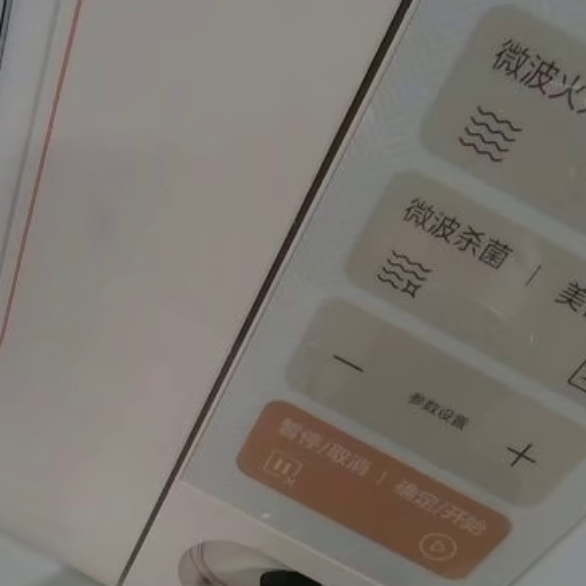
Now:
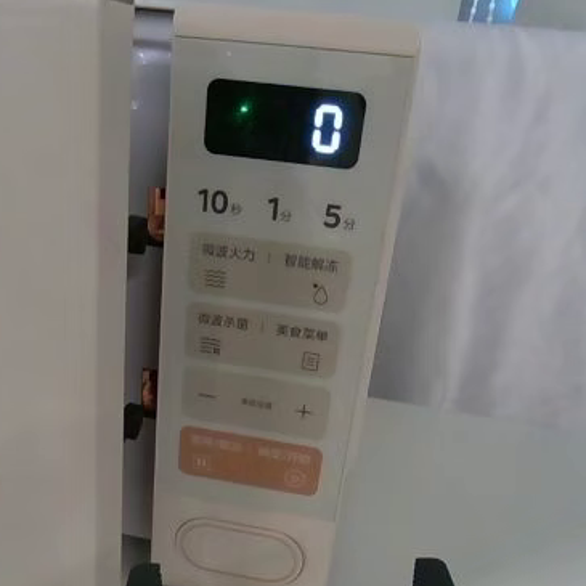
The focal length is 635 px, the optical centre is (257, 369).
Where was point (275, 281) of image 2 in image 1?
out of view
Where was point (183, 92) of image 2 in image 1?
out of view
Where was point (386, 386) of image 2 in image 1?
hidden
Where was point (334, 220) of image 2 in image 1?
out of view
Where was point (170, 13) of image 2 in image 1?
out of view
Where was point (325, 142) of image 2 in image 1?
out of view
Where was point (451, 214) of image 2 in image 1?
out of view
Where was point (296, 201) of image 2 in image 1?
out of view
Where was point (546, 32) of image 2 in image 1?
out of view
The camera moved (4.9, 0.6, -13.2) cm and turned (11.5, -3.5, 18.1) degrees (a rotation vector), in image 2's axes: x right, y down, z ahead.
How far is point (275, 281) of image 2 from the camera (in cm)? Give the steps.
In image 1: out of view, so can't triangulate
Estimated depth ≈ 23.3 cm
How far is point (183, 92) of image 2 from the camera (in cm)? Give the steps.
In image 1: out of view, so can't triangulate
Estimated depth ≈ 21.3 cm
